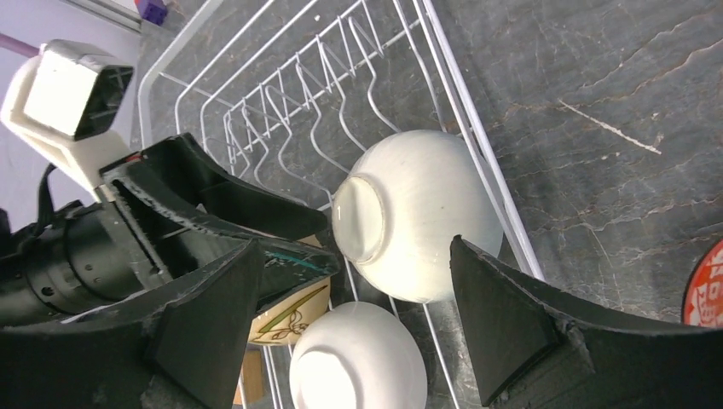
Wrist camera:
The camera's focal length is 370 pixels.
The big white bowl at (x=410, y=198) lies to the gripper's right.
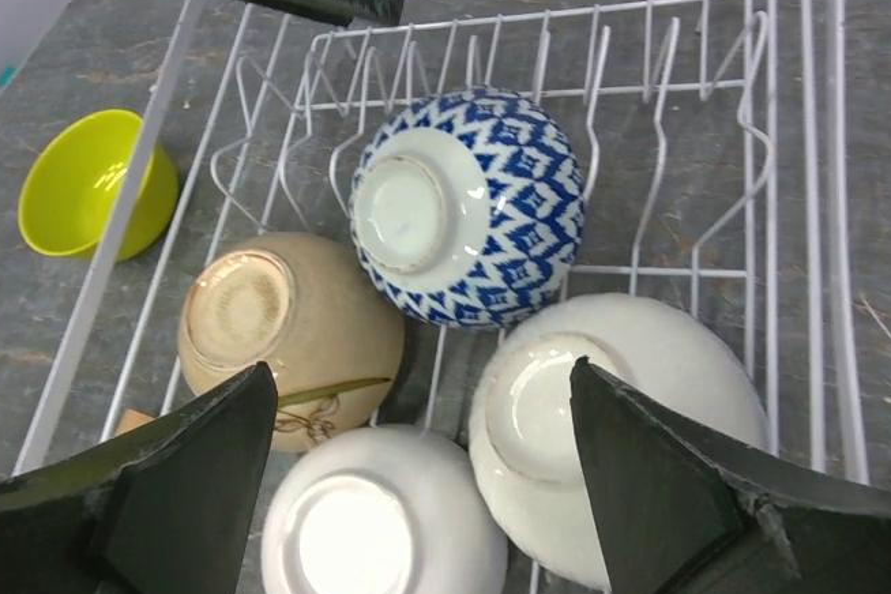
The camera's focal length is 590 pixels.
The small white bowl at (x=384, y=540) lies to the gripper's left.
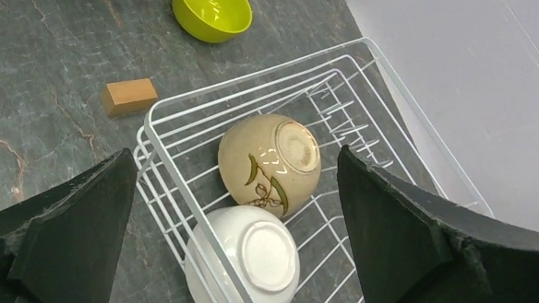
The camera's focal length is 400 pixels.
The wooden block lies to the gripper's left.
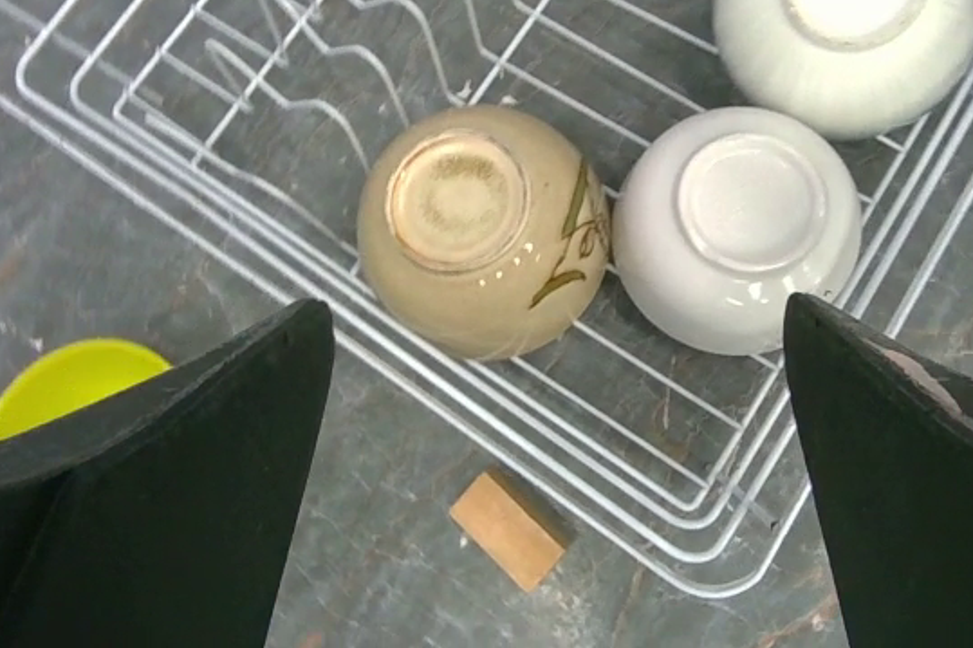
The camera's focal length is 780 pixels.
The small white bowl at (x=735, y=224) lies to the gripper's right.
